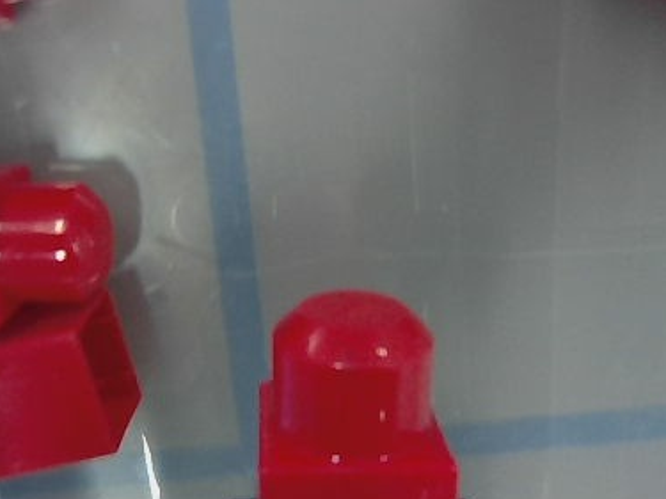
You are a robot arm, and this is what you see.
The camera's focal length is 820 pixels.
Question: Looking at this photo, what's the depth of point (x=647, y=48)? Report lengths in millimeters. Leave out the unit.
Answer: 199

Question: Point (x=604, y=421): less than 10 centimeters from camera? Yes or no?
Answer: no

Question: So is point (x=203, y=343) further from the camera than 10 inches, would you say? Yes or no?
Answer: no

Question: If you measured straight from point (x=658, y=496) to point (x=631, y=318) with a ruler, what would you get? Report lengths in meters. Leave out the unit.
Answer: 0.053

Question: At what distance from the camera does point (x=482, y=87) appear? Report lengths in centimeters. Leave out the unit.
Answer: 19.8

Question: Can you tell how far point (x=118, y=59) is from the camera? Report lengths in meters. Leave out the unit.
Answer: 0.190

